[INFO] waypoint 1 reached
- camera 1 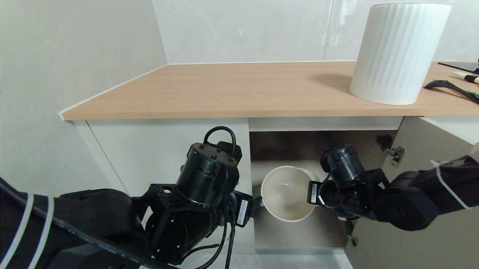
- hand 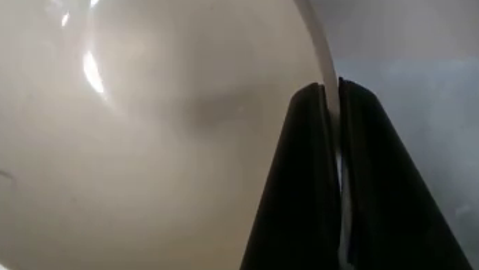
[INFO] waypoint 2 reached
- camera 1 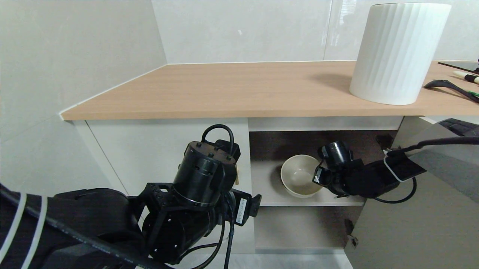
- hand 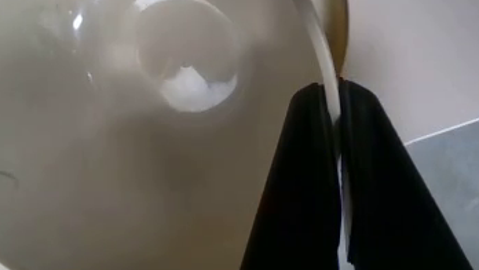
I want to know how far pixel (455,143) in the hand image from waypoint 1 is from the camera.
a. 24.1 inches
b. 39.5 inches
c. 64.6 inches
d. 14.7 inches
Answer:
a
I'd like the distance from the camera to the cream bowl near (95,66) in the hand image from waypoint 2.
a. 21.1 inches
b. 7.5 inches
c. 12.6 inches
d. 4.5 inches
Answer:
b
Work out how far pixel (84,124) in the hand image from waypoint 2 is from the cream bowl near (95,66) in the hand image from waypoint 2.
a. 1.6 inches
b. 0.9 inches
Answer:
b
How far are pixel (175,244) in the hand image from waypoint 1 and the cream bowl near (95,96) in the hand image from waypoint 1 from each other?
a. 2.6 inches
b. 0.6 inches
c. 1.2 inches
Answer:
a
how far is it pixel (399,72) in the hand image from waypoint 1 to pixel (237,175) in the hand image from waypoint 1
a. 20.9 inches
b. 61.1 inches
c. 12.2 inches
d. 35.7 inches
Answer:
a
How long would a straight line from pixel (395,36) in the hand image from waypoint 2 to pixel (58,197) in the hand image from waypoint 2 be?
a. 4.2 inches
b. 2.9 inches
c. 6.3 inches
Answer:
c
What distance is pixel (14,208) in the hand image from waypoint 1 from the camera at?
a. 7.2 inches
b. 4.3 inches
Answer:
a
